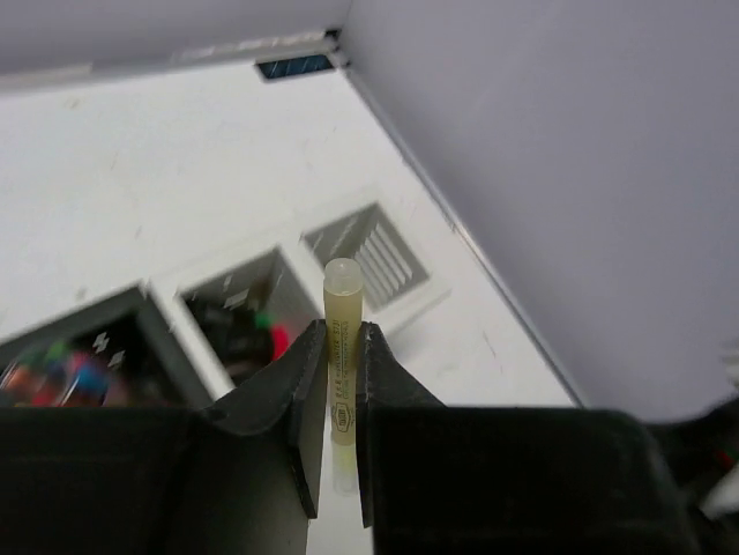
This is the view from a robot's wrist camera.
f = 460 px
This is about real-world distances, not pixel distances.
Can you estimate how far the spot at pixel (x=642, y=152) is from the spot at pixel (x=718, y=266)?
12.3 centimetres.

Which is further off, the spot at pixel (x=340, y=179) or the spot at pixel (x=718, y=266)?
The spot at pixel (x=340, y=179).

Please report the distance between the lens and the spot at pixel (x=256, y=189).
48.1 centimetres.

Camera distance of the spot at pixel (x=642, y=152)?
41.6 centimetres.

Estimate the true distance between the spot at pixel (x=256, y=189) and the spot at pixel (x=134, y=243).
13.5 centimetres.

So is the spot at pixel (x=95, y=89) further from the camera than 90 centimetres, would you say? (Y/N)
N.

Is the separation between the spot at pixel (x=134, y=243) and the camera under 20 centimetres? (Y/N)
N.

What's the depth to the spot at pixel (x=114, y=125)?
45.5 centimetres.

